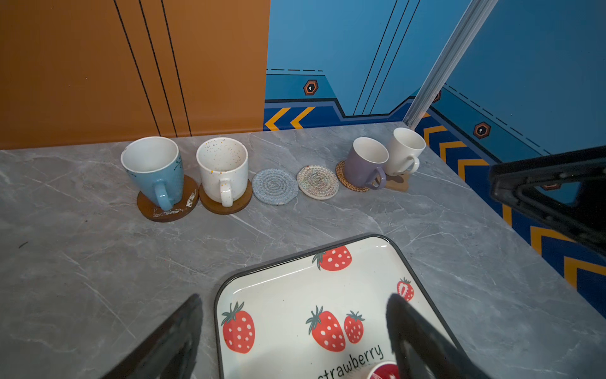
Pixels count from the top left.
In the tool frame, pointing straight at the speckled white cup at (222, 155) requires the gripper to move down.
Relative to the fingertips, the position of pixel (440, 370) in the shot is lower.
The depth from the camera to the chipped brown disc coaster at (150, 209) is 15.7 in.
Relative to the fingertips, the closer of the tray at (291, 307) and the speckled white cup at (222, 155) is the tray.
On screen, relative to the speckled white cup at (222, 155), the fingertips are lower.
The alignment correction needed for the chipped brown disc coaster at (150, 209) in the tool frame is 10.6 in left and 5.1 in down.
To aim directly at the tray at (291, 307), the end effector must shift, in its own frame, down.
